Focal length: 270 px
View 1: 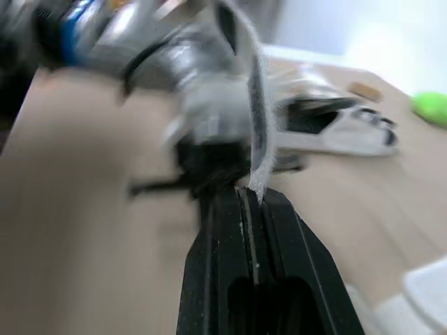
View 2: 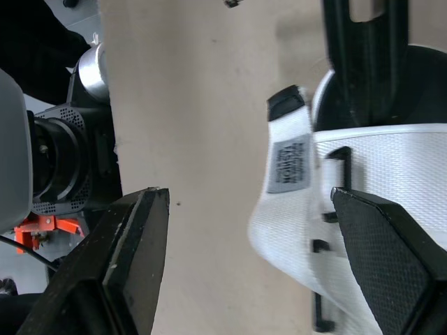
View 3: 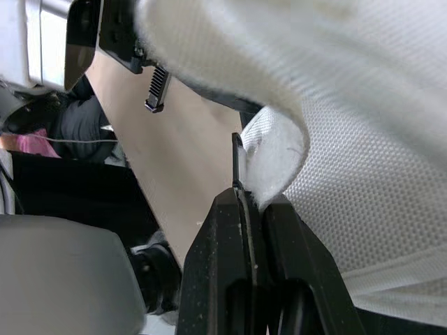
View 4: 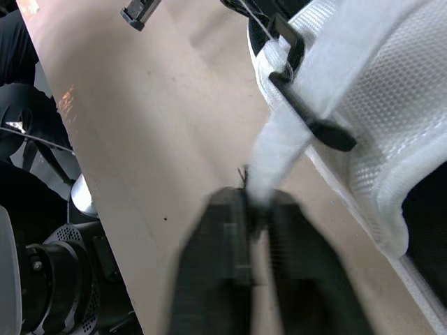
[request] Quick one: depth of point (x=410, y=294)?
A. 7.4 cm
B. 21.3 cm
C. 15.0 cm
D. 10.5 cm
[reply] D. 10.5 cm
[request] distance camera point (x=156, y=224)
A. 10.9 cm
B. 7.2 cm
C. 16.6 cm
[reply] C. 16.6 cm
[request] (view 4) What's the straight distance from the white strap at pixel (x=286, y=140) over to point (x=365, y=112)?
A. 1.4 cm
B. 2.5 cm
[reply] B. 2.5 cm
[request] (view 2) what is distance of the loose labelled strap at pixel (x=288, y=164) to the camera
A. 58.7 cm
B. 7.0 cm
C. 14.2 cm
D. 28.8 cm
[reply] C. 14.2 cm
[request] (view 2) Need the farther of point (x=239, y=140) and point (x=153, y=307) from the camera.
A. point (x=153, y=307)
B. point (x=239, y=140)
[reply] B. point (x=239, y=140)
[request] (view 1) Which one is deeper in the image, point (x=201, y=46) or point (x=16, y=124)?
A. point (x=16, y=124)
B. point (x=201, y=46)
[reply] A. point (x=16, y=124)
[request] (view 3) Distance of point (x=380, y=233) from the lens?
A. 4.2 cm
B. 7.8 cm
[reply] B. 7.8 cm
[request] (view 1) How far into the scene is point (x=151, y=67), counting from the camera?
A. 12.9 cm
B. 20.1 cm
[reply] B. 20.1 cm
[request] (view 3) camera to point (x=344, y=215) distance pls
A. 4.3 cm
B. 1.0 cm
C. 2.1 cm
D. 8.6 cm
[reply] D. 8.6 cm
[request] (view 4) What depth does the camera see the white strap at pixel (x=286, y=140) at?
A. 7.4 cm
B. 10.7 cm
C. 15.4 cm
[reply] A. 7.4 cm
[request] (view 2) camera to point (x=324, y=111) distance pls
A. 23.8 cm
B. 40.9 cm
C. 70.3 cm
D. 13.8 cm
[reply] D. 13.8 cm
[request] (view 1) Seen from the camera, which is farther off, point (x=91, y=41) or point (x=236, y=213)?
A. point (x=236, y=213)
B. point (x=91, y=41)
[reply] B. point (x=91, y=41)
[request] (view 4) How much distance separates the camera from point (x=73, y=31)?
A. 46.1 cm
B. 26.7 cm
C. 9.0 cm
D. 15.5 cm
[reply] B. 26.7 cm
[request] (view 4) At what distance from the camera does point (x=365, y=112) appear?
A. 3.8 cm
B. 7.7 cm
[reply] B. 7.7 cm
